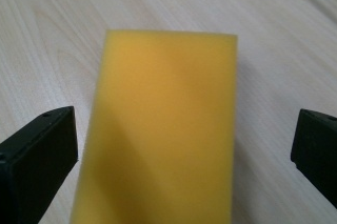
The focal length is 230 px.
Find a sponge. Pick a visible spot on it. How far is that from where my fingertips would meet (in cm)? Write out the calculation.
Where the fingertips would meet: pixel (178, 111), depth: about 11.2 cm
Sponge: pixel (162, 129), depth: about 10.9 cm
Forward = object depth - fingertip depth = 10.9 - 11.2 = -0.3 cm
Right of the fingertips: about -0.8 cm
Down from the fingertips: about 0.9 cm
Total distance = sqrt(forward^2 + right^2 + down^2) = sqrt((-0.3)^2 + (-0.8)^2 + 0.9^2) = 1.2 cm
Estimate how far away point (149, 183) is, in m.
0.10
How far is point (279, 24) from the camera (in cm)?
14.9
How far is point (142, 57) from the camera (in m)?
0.12
